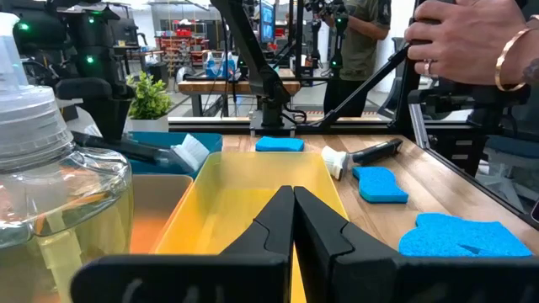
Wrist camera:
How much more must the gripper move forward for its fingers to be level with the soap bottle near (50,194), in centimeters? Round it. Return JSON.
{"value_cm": 8}

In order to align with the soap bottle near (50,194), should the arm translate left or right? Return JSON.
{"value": "left"}

